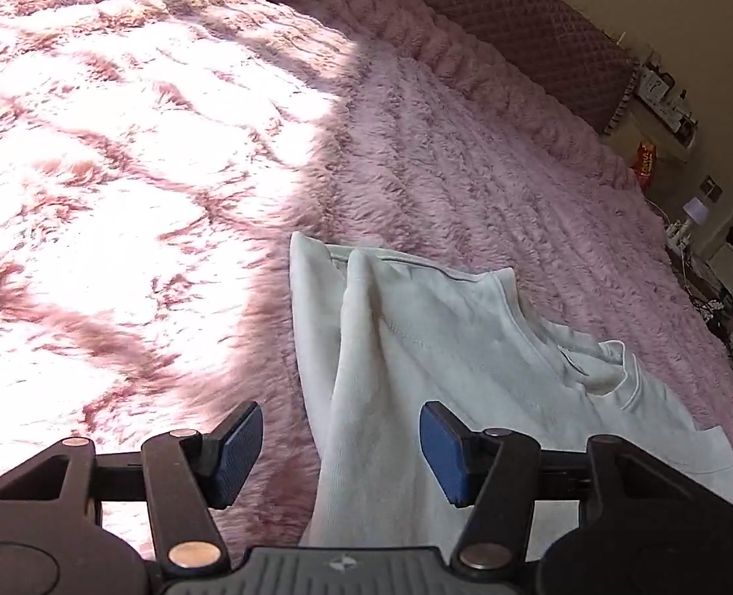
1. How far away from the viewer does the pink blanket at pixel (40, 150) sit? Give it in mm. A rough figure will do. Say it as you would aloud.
Two hundred twenty-six millimetres
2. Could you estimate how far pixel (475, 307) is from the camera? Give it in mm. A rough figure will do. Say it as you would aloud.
Three hundred seventy-six millimetres
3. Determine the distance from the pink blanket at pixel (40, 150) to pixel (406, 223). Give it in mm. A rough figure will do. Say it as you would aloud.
Two hundred eighty-nine millimetres
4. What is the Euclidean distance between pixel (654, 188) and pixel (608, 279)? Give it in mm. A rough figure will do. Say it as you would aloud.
One thousand six hundred twenty-six millimetres
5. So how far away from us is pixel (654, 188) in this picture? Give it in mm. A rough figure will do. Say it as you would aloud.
One thousand nine hundred ten millimetres
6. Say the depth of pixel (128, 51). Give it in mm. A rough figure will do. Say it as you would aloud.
Three hundred seventy-three millimetres
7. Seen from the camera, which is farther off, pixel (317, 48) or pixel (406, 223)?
Pixel (317, 48)
